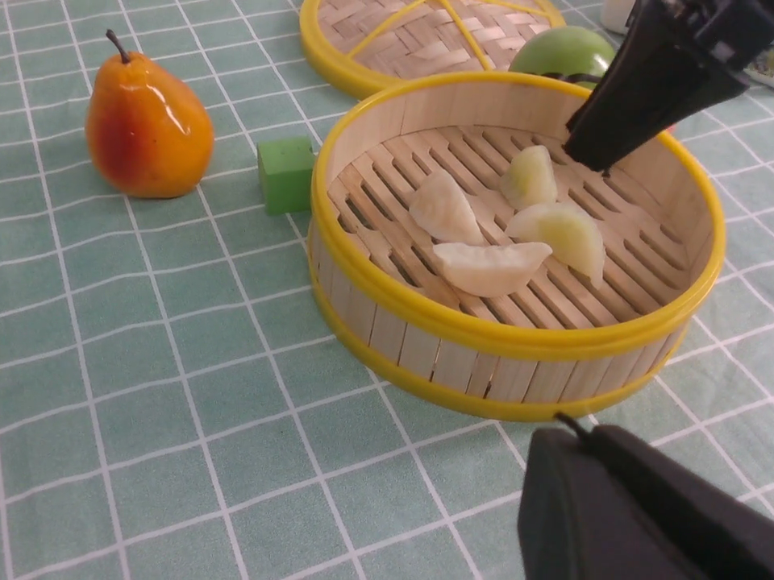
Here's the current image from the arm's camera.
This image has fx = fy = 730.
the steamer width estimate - 21.2 cm
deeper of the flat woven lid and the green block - the flat woven lid
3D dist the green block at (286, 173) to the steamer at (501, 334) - 18.8 cm
